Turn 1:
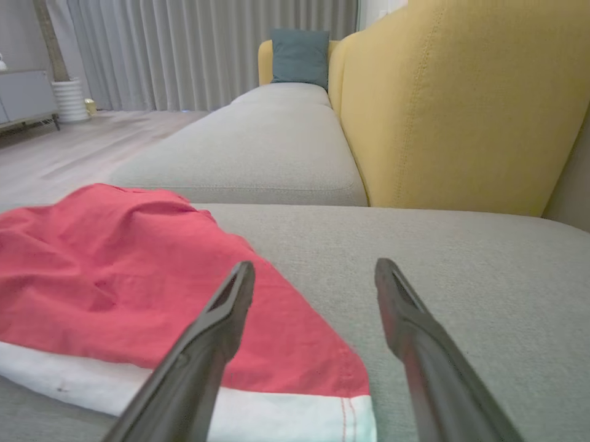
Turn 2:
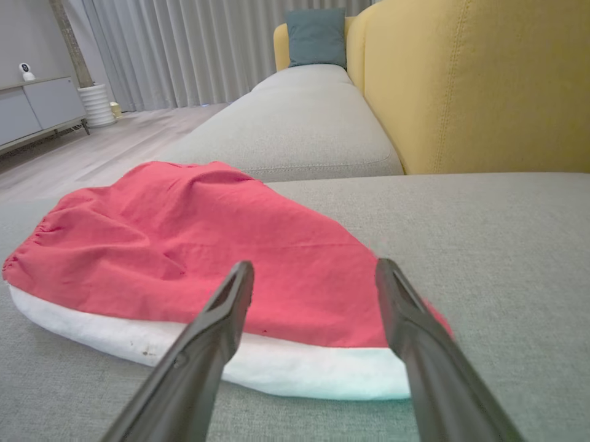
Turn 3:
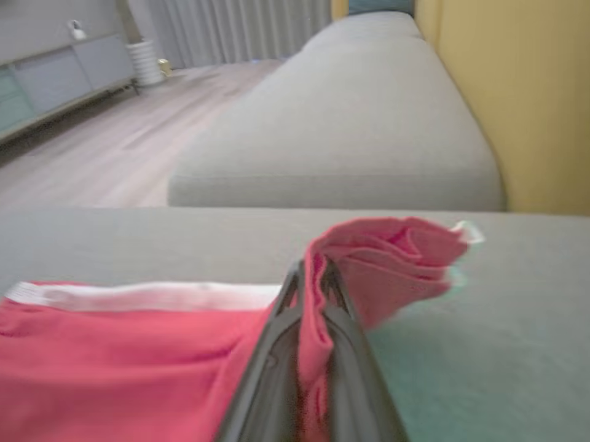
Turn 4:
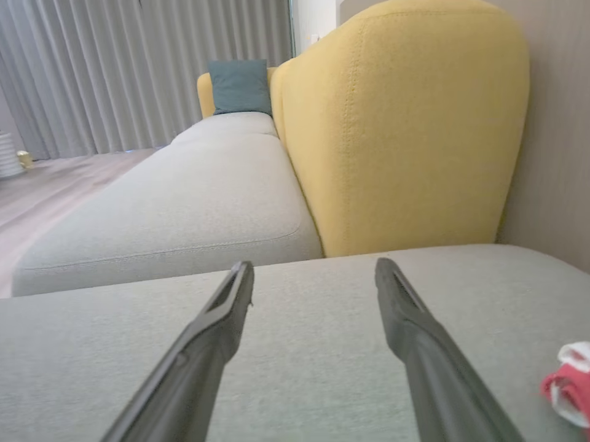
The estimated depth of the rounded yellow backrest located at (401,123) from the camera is 0.422 meters.
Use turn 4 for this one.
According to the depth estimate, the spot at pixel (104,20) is 3.024 meters from the camera.
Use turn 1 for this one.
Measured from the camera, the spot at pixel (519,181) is 0.499 meters away.
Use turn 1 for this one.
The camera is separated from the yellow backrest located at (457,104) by 0.455 meters.
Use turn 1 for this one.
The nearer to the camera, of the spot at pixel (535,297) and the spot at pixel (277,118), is the spot at pixel (535,297).
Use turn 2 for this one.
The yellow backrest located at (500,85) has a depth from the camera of 0.438 meters.
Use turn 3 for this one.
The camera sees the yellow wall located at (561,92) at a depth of 0.330 meters.
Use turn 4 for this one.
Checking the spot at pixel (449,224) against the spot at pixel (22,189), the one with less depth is the spot at pixel (449,224).
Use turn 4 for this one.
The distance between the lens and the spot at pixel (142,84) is 3.265 meters.
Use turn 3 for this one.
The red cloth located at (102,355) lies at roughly 0.160 meters from the camera.
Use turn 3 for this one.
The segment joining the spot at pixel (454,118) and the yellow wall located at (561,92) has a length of 0.196 meters.
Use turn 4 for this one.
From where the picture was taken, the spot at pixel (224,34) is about 3.204 meters away.
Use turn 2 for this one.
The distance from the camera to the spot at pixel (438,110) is 0.494 meters.
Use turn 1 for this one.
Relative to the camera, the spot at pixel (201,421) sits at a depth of 0.064 meters.
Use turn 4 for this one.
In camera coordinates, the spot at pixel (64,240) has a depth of 0.560 meters.
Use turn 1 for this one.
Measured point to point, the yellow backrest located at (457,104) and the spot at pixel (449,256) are 0.279 meters apart.
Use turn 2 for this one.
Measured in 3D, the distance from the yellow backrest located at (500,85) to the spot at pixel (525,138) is 0.096 meters.
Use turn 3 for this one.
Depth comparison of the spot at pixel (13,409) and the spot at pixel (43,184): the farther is the spot at pixel (43,184).
